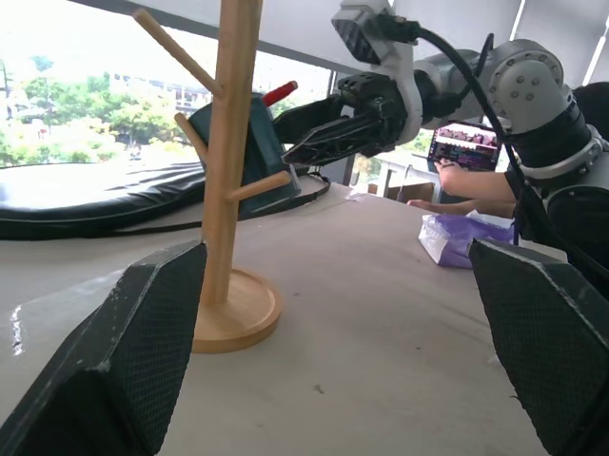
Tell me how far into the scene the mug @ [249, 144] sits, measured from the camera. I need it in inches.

roughly 10.7 inches

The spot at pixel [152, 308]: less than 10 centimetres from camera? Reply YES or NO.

YES

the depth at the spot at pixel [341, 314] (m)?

roughly 0.352 metres

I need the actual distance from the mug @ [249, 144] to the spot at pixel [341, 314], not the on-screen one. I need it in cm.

roughly 17.8 centimetres

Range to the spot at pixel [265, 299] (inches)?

roughly 13.2 inches

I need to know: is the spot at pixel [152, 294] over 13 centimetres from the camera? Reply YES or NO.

NO

